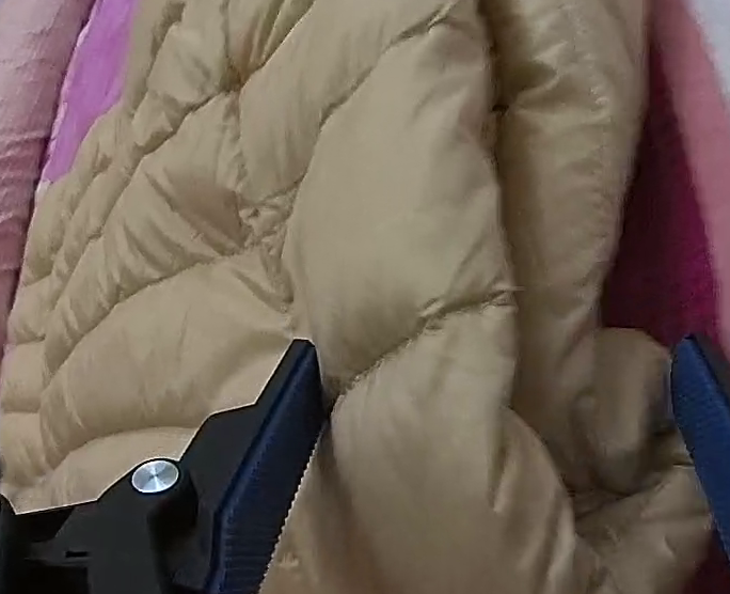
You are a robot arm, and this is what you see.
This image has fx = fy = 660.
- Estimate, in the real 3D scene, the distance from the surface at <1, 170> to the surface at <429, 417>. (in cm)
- 106.0 centimeters
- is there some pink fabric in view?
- yes, there is
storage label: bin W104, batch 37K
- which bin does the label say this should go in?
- it should go in bin W104.
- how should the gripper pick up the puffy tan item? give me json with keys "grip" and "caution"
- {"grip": "pinch a raised fold of the fabric between the jaws", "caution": "close gently and lift slowly so the shiny fabric doesn't snag or tear"}
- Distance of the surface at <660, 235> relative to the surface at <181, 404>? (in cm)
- 13.0 centimeters
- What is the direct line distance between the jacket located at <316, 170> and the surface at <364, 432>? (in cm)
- 5.9 centimeters
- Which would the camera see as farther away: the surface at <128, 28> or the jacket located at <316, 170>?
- the surface at <128, 28>
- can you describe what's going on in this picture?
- a puffy, quilted tan item with a shiny surface fills most of the view, lying on pink and magenta fabric. two dark gripper jaws with blue ridged pads reach in from the bottom, one on each side, open around part of it.
